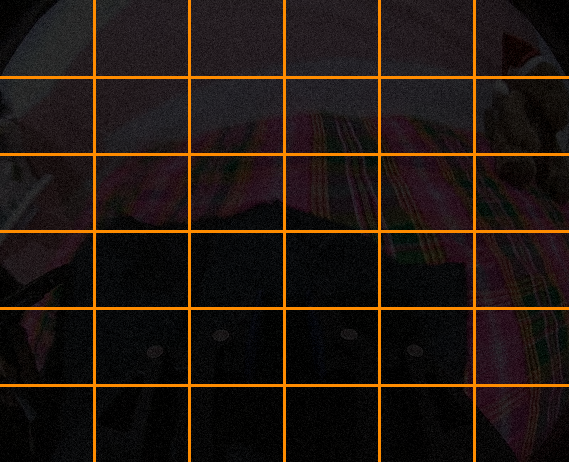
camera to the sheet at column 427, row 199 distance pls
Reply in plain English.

Measured from the camera, the sheet at column 427, row 199 is 11.1 inches away.

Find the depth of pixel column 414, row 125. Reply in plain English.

The estimated depth of pixel column 414, row 125 from the camera is 16.6 inches.

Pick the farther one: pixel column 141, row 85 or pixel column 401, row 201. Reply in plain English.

Comparing how far pixel column 141, row 85 and pixel column 401, row 201 are from the camera, the farther is pixel column 141, row 85.

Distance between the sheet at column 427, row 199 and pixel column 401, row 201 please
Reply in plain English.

The sheet at column 427, row 199 and pixel column 401, row 201 sit about 2.0 inches from each other.

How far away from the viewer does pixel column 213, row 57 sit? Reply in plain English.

Pixel column 213, row 57 has a depth from the camera of 16.4 inches.

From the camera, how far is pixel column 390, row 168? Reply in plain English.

Pixel column 390, row 168 is at a depth of 13.5 inches.

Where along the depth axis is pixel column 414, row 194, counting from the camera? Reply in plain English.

Pixel column 414, row 194 sits 11.5 inches from the camera.

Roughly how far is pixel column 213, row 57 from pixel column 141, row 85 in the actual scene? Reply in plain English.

A straight line from pixel column 213, row 57 to pixel column 141, row 85 would be 11.0 inches long.

